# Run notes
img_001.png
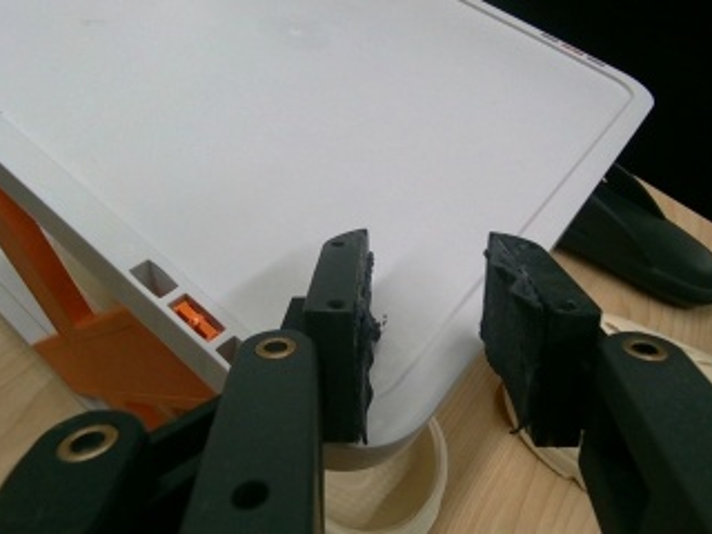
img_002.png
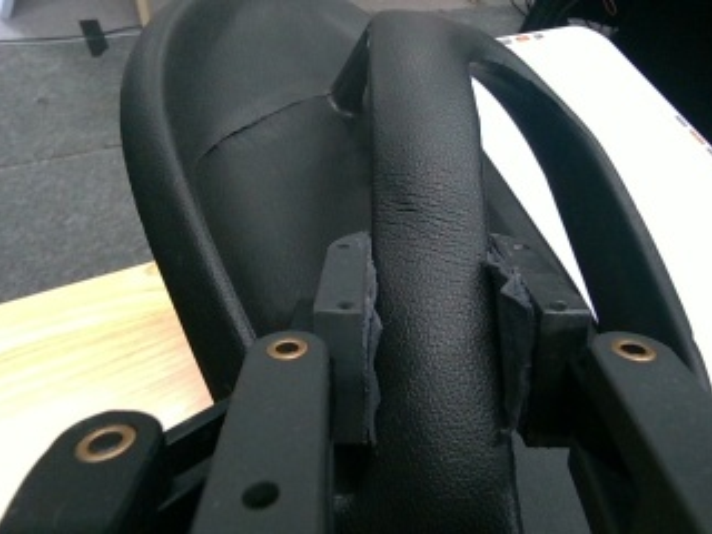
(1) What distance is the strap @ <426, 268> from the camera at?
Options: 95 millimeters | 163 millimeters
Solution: 95 millimeters
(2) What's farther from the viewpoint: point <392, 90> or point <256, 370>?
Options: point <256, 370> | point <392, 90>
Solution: point <392, 90>
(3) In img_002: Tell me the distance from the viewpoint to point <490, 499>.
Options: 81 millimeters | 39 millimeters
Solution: 81 millimeters
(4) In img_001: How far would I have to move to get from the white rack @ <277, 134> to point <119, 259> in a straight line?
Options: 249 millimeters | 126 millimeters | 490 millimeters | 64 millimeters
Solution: 64 millimeters
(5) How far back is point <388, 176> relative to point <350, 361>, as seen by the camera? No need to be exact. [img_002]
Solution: 27 millimeters
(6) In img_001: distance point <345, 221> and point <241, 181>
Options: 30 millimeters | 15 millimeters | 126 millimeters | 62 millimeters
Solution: 30 millimeters
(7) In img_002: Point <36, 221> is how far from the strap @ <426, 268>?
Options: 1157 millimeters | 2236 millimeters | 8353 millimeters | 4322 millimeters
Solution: 1157 millimeters
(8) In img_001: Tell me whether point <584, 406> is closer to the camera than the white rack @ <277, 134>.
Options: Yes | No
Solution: Yes
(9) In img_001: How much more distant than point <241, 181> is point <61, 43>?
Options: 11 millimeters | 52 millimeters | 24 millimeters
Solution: 24 millimeters
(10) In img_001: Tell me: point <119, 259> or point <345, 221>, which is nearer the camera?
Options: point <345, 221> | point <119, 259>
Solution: point <119, 259>
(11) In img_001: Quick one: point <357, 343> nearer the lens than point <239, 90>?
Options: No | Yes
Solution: Yes
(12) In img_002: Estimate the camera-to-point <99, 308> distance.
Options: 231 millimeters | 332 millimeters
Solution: 332 millimeters
